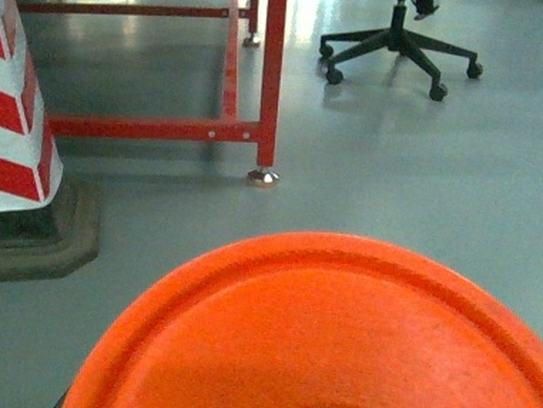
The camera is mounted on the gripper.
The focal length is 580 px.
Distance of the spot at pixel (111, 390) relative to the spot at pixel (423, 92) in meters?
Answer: Roughly 2.193 meters.
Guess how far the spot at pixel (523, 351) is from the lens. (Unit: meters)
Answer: 0.075 meters.
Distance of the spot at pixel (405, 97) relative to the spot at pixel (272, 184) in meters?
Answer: About 0.877 meters.
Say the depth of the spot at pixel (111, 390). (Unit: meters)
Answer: The camera is 0.074 meters from the spot at pixel (111, 390).
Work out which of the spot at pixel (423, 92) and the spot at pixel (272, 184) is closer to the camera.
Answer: The spot at pixel (272, 184) is nearer the lens.
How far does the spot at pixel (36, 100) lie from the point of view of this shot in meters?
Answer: Around 1.070 meters.
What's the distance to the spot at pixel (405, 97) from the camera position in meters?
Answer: 2.086 meters, roughly.
